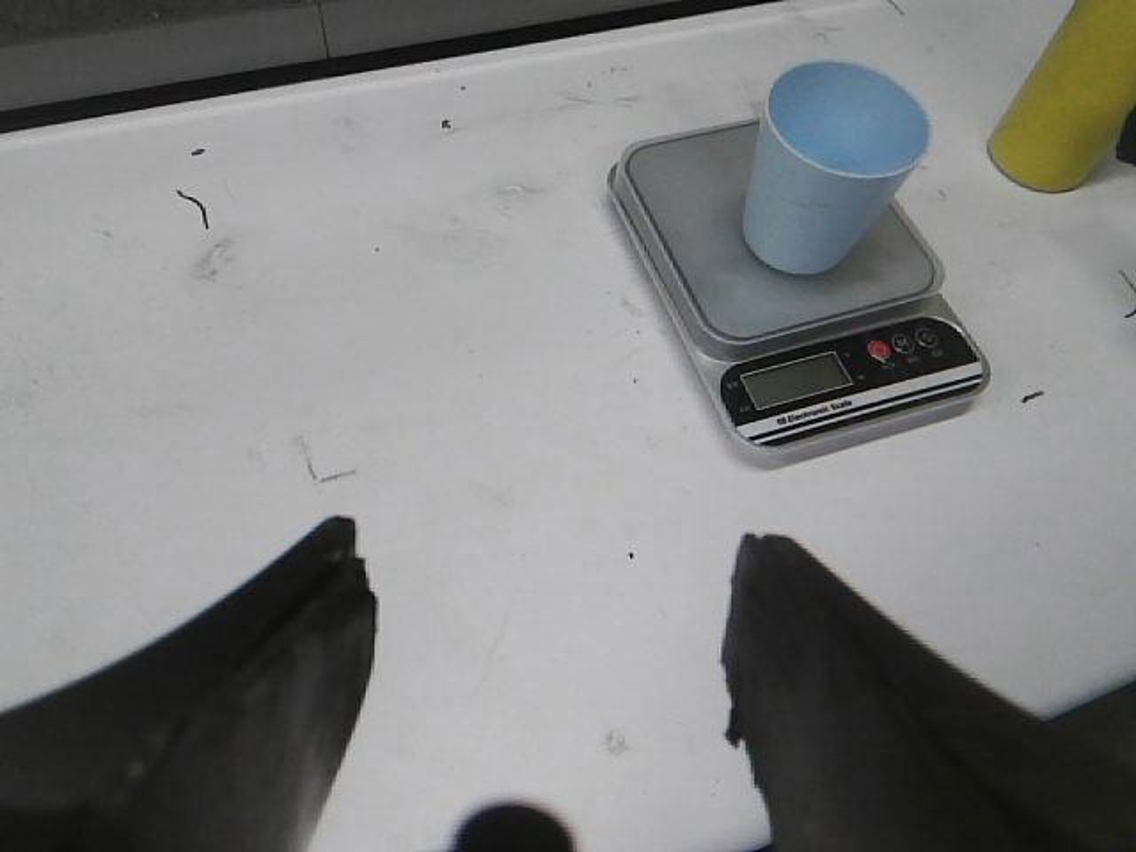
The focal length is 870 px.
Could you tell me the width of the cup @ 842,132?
The cup @ 842,132: about 7.1 cm.

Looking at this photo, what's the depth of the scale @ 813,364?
Roughly 44.0 cm from the viewpoint.

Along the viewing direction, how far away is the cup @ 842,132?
43.4 cm from the camera.

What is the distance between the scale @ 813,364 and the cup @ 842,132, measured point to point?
My estimate is 11.6 cm.

